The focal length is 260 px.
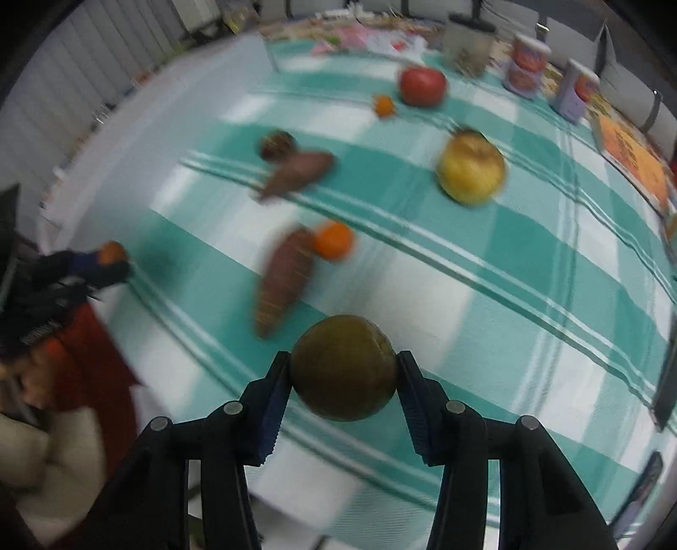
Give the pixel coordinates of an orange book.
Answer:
(630, 154)

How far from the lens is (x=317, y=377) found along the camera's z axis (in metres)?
0.10

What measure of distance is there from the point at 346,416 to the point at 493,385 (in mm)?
135

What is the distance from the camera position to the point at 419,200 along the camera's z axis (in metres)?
0.22

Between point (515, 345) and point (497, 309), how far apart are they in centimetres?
3.4

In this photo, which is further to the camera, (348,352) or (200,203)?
(200,203)

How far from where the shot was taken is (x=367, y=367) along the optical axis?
0.10 m

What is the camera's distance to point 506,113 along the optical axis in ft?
0.83

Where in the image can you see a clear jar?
[468, 45]

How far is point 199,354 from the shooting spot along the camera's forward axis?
0.681 ft

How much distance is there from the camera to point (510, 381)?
165 millimetres

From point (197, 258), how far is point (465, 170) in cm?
26.3

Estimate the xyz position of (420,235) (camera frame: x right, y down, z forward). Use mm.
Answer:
(67, -48, 213)

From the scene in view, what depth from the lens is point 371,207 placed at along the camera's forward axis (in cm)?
22.7

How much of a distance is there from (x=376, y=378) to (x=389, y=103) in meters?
0.30

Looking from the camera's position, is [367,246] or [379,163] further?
[379,163]

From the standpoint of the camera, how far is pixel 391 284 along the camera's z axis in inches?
8.00

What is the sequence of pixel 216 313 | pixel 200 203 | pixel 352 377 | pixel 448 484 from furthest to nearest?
pixel 200 203 → pixel 216 313 → pixel 352 377 → pixel 448 484

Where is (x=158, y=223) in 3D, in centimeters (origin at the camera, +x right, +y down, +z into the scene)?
(-24.0, -8.8, 27.0)
